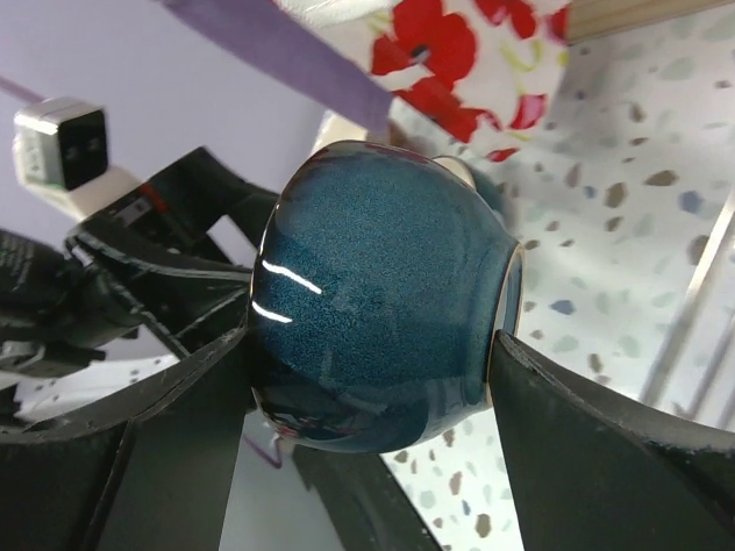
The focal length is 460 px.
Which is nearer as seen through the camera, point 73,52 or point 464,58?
point 464,58

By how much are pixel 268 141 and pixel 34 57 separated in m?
0.32

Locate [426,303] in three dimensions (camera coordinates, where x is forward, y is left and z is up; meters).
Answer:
(0.125, -0.016, -0.008)

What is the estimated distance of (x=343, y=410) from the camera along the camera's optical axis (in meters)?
0.13

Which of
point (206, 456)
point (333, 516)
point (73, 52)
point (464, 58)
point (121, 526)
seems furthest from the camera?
point (73, 52)

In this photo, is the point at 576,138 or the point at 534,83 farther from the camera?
the point at 576,138

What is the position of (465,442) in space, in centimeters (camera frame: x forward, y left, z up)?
(39.0, -8.5, -14.4)

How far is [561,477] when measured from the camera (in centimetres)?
8.5

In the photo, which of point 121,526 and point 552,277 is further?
point 552,277

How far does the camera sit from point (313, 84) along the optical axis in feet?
1.14

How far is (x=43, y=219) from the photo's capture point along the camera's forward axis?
66.3cm

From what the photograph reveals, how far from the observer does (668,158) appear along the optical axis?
299mm

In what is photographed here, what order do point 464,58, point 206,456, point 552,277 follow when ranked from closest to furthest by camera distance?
point 206,456 < point 464,58 < point 552,277

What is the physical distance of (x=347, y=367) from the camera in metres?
0.12

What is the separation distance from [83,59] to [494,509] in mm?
720

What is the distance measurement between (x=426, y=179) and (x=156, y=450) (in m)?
0.10

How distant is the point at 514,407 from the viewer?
0.11 m

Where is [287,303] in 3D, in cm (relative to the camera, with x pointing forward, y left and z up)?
(12.6, 2.2, -0.8)

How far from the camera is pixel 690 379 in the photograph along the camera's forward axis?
10.40 inches

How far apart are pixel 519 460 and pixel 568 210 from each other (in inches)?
11.25

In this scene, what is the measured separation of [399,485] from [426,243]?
38.5 cm

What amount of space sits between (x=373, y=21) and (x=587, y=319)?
0.789 feet

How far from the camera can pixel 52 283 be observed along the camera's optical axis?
0.27m
